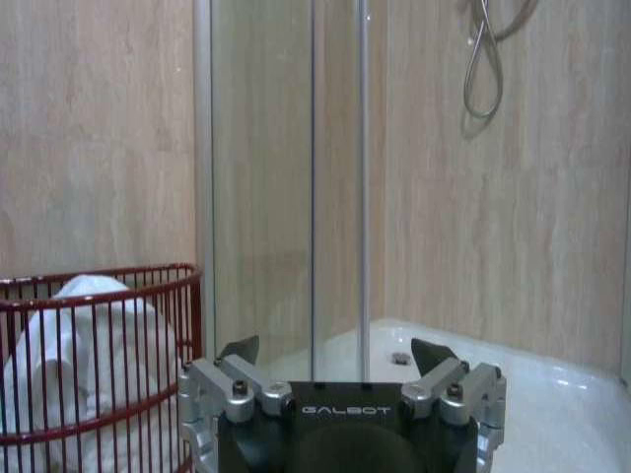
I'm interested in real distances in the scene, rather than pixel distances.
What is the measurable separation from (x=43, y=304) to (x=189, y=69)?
0.512 meters

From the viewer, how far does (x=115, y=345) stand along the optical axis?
48.8 centimetres

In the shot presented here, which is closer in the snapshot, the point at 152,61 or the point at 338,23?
the point at 338,23

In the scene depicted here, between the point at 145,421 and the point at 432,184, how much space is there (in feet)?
3.619

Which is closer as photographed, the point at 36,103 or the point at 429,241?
the point at 36,103

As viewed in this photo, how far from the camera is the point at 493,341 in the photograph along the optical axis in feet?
3.657

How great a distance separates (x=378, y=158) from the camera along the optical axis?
135.2 cm

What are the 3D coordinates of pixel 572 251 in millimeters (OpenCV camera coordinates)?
(774, 25, 973)

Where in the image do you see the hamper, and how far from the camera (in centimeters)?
(100, 366), 47.8 centimeters

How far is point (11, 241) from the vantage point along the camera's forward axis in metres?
0.562

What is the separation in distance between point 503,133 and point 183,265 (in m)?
1.061

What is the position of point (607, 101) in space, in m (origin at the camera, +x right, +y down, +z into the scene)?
(0.836, -0.302, 0.925)

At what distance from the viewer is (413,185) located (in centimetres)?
130.7

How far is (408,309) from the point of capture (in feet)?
4.330

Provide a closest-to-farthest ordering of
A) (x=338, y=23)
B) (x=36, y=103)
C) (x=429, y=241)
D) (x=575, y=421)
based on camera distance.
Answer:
(x=338, y=23), (x=36, y=103), (x=575, y=421), (x=429, y=241)

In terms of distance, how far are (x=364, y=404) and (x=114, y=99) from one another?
29.26 inches

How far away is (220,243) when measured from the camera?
77.1 centimetres

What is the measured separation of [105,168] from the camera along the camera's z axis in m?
0.656
